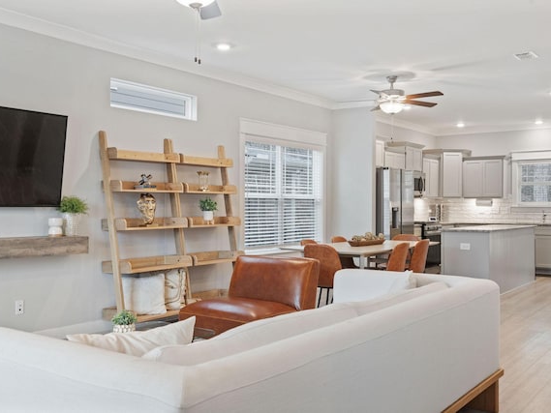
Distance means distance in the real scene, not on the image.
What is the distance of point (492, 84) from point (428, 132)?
13.6 ft

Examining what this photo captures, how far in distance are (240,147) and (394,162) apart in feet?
11.6

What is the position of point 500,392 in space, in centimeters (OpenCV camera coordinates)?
(148, 122, 381)

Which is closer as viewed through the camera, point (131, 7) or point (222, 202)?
point (131, 7)

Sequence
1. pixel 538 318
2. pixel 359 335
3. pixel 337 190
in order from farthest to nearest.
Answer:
pixel 337 190
pixel 538 318
pixel 359 335

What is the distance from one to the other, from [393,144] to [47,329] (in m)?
6.47

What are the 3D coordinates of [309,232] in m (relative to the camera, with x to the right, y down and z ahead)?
(0.49, 0.38, 8.34)

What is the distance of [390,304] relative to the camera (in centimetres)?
274

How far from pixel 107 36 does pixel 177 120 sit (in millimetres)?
1199

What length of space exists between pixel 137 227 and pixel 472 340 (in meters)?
3.27

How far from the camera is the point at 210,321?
160 inches

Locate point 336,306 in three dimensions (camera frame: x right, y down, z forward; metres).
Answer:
(0.26, 0.43, 2.52)

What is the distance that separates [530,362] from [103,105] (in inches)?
169

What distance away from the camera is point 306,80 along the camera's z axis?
7.10m

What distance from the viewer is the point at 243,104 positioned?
7002mm

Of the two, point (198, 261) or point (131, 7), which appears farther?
point (198, 261)

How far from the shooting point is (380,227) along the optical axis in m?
8.81

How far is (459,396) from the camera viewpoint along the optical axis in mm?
2990

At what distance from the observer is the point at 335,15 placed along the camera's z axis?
4.72 m

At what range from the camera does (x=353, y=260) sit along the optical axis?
23.3ft

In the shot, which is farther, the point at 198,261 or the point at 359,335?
the point at 198,261

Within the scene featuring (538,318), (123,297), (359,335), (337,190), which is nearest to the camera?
(359,335)

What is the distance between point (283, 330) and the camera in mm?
2127
